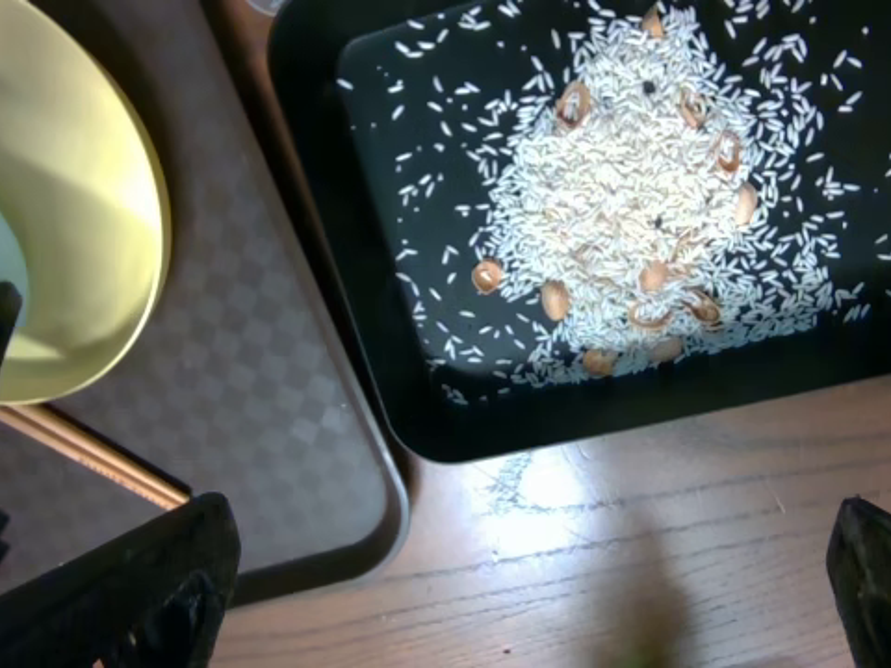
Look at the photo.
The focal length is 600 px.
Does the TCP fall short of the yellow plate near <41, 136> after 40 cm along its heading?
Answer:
no
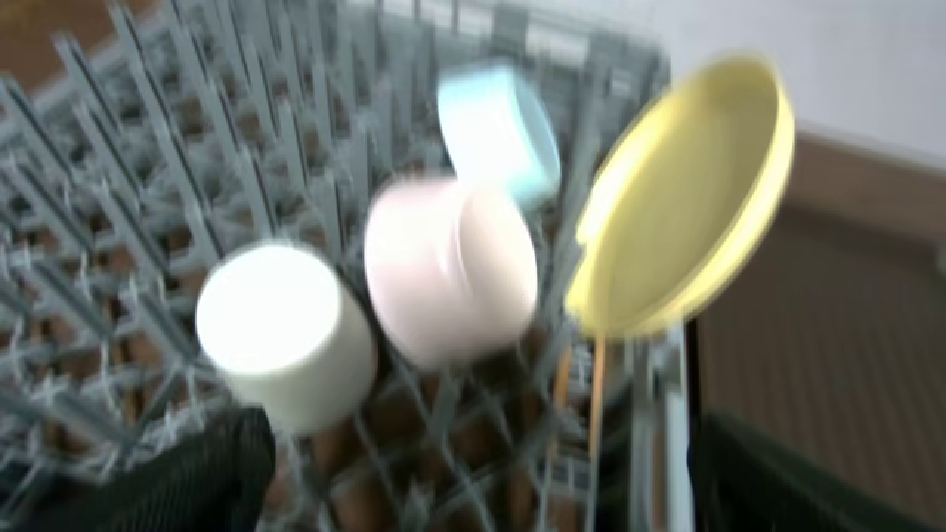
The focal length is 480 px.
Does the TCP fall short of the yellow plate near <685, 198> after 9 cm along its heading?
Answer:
yes
